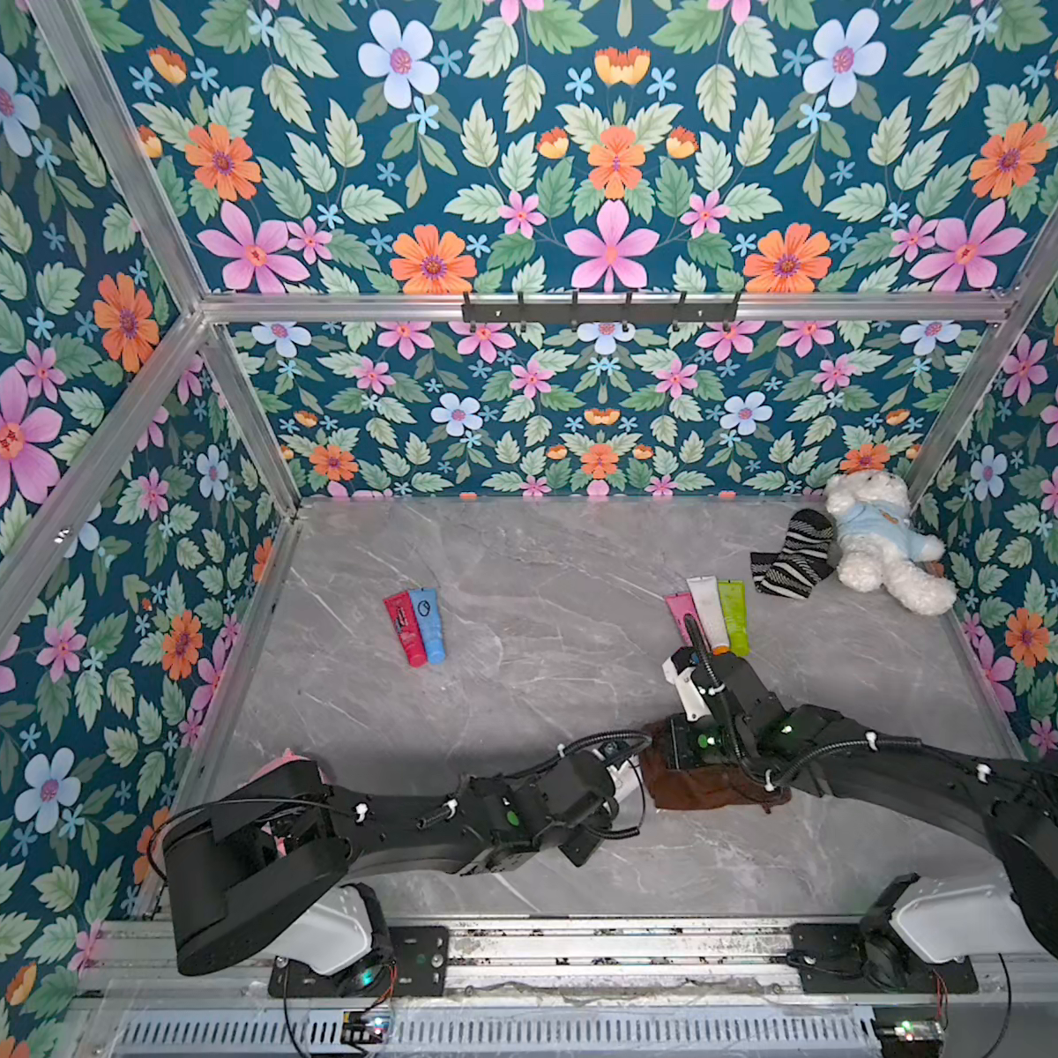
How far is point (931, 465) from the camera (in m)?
1.15
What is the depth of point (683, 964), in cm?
75.7
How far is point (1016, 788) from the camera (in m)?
0.47
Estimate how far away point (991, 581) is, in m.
1.03
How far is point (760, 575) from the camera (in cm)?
110.0
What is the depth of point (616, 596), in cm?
108.7
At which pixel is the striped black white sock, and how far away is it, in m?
(810, 553), 1.118 m
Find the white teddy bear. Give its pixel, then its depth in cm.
(881, 547), 104.6 cm
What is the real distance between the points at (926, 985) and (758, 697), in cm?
39.7
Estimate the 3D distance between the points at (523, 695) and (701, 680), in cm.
35.6
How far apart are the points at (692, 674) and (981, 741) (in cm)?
52.3
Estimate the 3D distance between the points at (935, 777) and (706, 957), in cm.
40.7
